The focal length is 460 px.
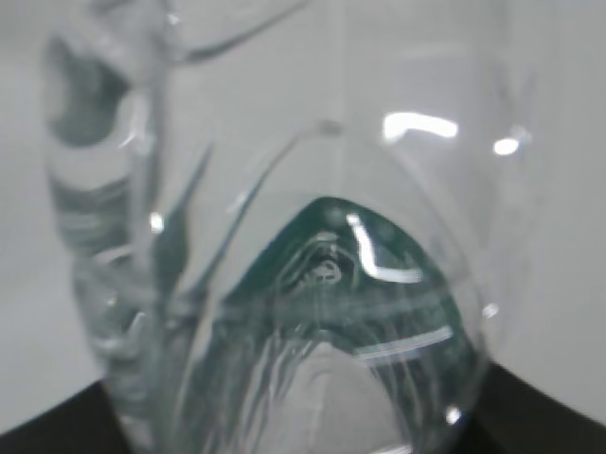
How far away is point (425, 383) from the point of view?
87 millimetres

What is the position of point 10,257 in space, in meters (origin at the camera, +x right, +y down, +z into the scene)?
(-0.125, 0.020, 0.199)

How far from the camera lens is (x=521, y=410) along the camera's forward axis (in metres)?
0.067

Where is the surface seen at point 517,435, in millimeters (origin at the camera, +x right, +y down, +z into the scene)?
(27, 29, 60)

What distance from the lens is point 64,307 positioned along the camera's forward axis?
0.785 feet

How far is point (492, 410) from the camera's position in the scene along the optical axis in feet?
0.219

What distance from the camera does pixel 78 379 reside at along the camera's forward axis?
0.261m

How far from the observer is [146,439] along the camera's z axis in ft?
0.221

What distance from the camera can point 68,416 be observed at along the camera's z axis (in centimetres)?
6.7

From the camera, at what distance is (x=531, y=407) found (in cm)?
6.8

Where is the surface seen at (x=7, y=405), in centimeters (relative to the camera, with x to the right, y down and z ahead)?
(-13.5, 8.8, 21.1)

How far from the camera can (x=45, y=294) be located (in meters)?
0.223

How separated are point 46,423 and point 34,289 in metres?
0.174
